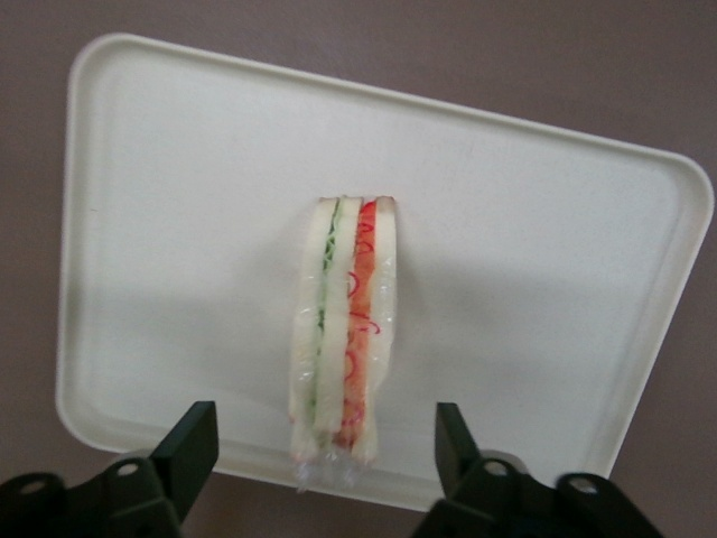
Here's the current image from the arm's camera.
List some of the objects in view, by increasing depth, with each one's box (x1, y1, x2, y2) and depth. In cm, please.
- wrapped sandwich: [289, 196, 395, 485], 20.9 cm
- white tray: [57, 35, 713, 509], 27.2 cm

